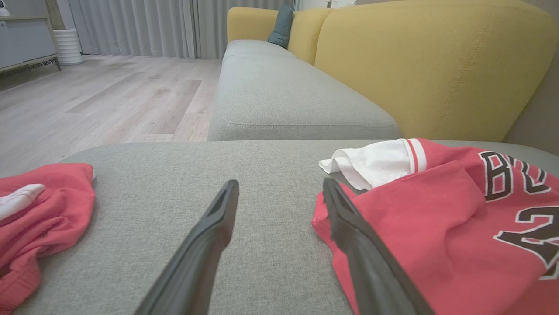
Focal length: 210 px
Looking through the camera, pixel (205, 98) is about 1.68 meters away.
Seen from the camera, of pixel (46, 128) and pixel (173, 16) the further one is pixel (173, 16).
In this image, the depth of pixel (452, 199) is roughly 0.19 meters.
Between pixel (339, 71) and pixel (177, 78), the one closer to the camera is pixel (339, 71).
